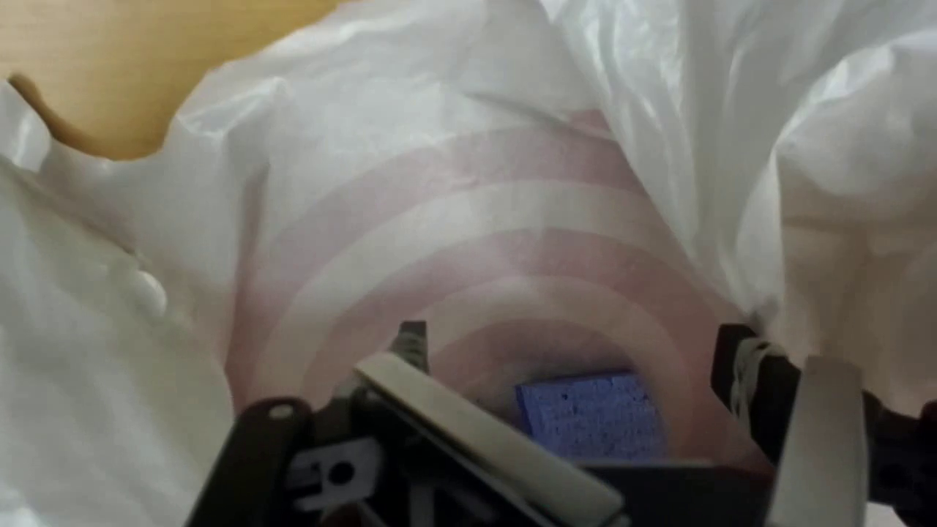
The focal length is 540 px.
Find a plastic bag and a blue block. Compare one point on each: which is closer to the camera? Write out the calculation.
Plastic bag: at (468, 74), depth ≈ 20.0 cm
Blue block: at (592, 417), depth ≈ 23.8 cm
Depths: 20.0 < 23.8
Answer: plastic bag
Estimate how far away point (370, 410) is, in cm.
10.8
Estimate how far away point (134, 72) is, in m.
0.196
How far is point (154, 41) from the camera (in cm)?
19.3
